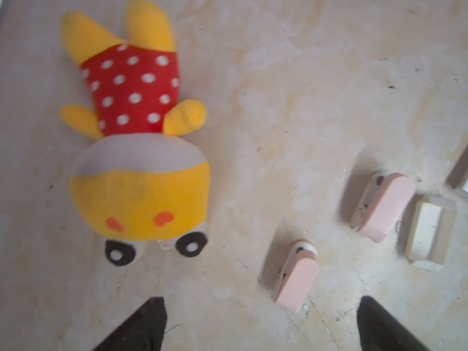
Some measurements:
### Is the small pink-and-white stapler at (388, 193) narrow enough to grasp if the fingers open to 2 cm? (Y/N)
N

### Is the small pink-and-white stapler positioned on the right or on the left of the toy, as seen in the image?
right

